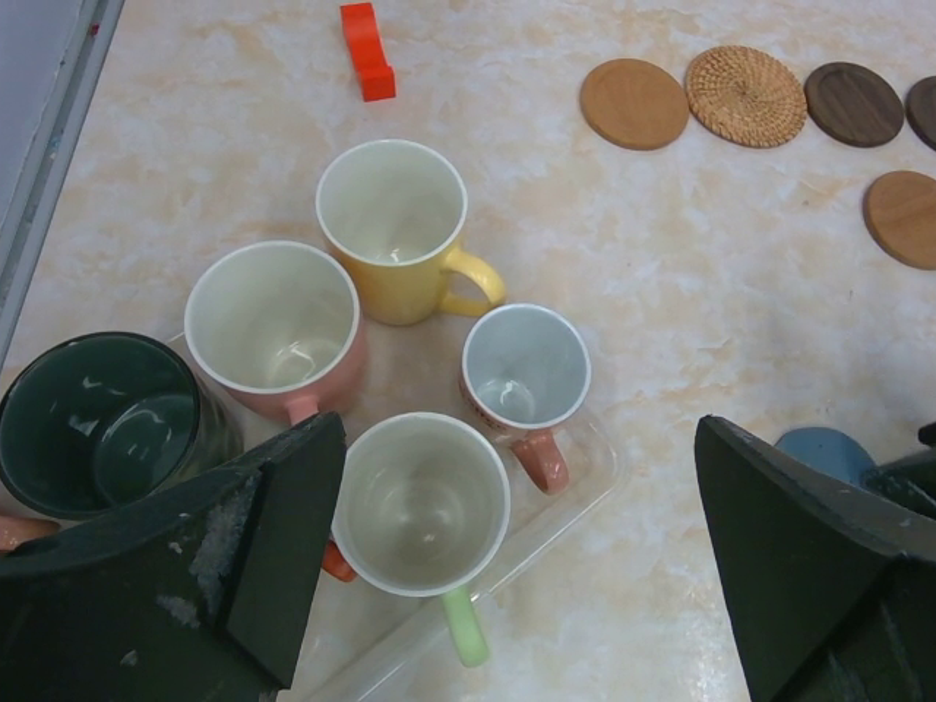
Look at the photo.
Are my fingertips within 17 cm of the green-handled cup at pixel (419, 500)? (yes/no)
no
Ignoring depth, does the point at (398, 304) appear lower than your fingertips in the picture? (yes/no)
No.
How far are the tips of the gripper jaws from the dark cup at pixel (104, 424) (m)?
Looks like 0.309 m.
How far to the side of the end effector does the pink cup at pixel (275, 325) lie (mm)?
That's 143 mm left.
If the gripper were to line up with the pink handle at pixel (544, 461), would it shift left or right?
Right, that's it.
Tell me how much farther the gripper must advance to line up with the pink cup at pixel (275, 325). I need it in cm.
About 17.2 cm, forward only.
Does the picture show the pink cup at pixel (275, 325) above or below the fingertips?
In the picture, the pink cup at pixel (275, 325) is above the fingertips.
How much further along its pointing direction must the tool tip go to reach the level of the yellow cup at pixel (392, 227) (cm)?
Around 24.5 cm forward.
